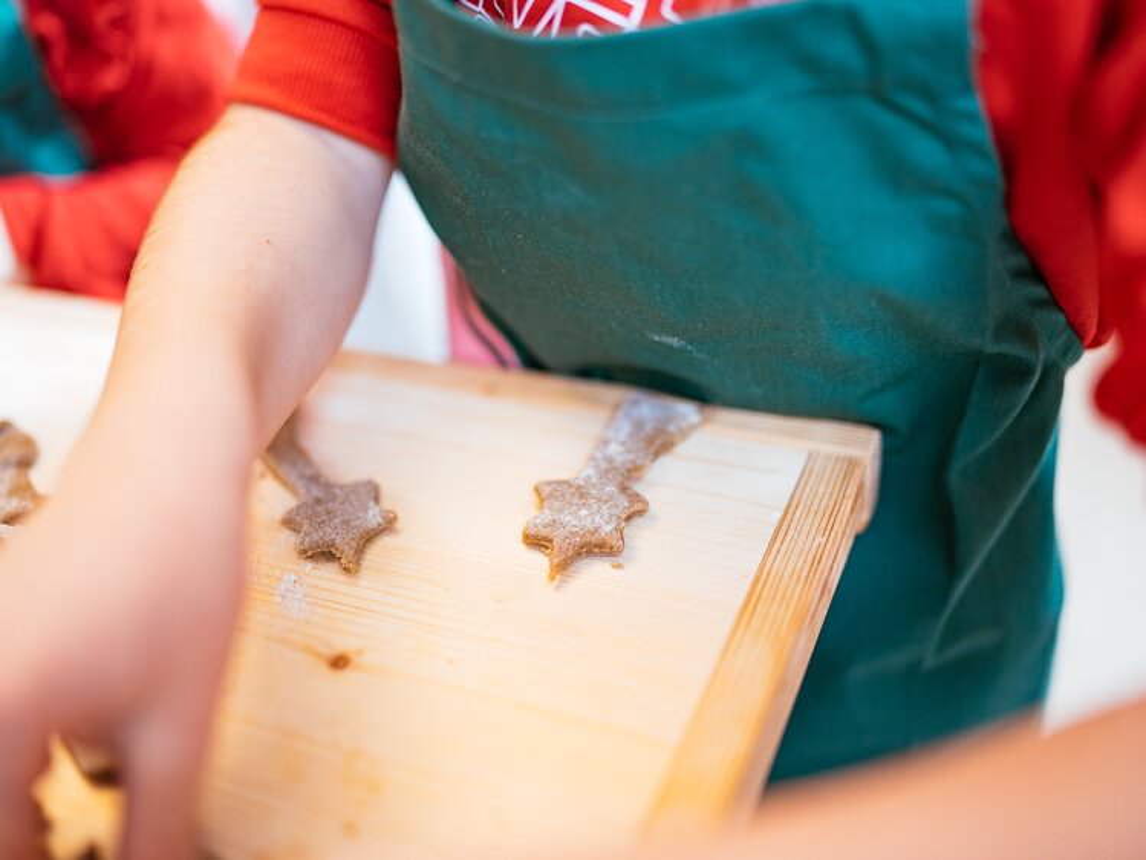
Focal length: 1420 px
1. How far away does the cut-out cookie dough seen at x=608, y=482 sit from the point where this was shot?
59.5 centimeters
